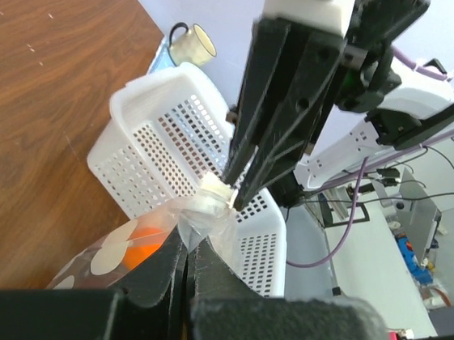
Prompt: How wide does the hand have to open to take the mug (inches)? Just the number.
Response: 4.3

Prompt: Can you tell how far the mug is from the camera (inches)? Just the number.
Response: 28.7

